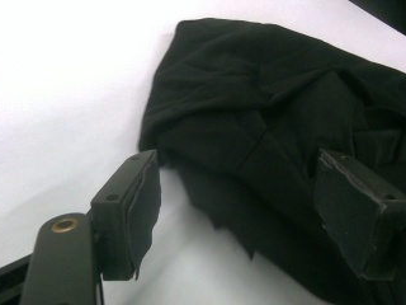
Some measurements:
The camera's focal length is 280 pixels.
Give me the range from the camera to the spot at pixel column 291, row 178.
143 mm

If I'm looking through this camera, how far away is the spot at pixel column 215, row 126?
163 mm

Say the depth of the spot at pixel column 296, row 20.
323 mm

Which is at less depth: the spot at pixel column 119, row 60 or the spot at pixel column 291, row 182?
The spot at pixel column 291, row 182

